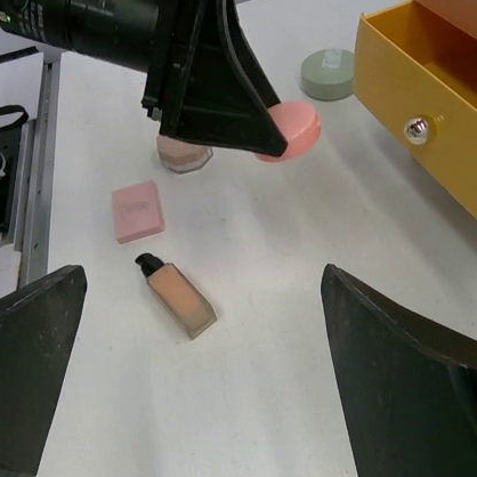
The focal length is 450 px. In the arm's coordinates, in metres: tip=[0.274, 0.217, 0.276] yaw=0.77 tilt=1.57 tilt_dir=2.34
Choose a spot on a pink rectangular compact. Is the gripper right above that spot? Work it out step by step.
Pink rectangular compact: at (136, 203)
Spot straight below the gripper: (262, 453)
Gap right in the picture ~ -0.131 m
Gap up in the picture ~ 0.265 m
Picture right, in the arm's axes = (cos(yaw), sin(yaw)) = (cos(0.77), sin(0.77)) = (0.718, 0.696)
Picture up, in the arm's axes = (-sin(yaw), cos(yaw)) = (-0.696, 0.718)
Move = gap right * picture right + gap up * picture up = -0.131 * (0.718, 0.696) + 0.265 * (-0.696, 0.718) = (-0.278, 0.099) m
New position = tip + move = (0.274, 0.217) + (-0.278, 0.099) = (-0.004, 0.316) m
Length of the move = sqrt((-0.278)**2 + 0.099**2) = 0.295 m
Lined up (within 0.02 m)? 0.295 >= 0.02, so no
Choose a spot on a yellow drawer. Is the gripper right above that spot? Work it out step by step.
Yellow drawer: at (420, 67)
Spot straight below the gripper: (262, 453)
Gap right in the picture ~ 0.140 m
Gap up in the picture ~ 0.212 m
Picture right, in the arm's axes = (cos(yaw), sin(yaw)) = (cos(0.77), sin(0.77)) = (0.718, 0.696)
Picture up, in the arm's axes = (-sin(yaw), cos(yaw)) = (-0.696, 0.718)
Move = gap right * picture right + gap up * picture up = 0.140 * (0.718, 0.696) + 0.212 * (-0.696, 0.718) = (-0.047, 0.250) m
New position = tip + move = (0.274, 0.217) + (-0.047, 0.250) = (0.227, 0.467) m
Length of the move = sqrt((-0.047)**2 + 0.250**2) = 0.254 m
Lined up (within 0.02 m)? 0.254 >= 0.02, so no
